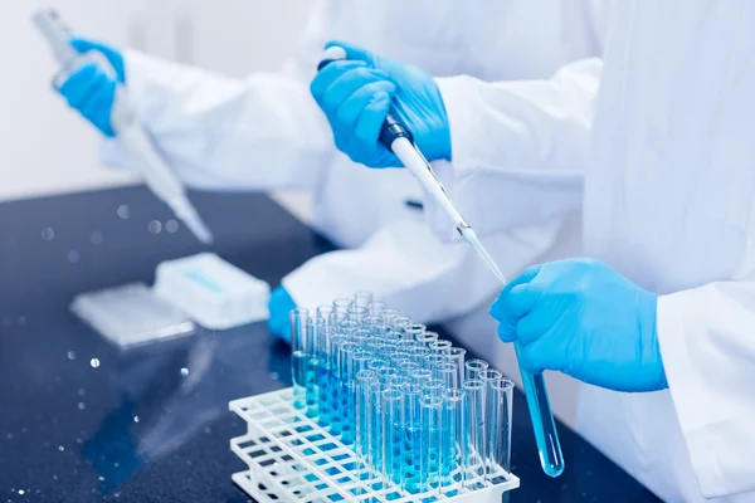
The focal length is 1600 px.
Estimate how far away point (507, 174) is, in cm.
154.2
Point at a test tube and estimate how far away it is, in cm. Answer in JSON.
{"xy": [473, 434], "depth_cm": 125.9}
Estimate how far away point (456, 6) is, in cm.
163.5
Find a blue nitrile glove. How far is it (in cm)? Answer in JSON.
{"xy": [583, 325], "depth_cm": 125.8}
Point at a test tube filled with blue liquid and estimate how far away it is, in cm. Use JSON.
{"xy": [298, 355], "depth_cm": 135.9}
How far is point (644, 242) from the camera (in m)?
1.404
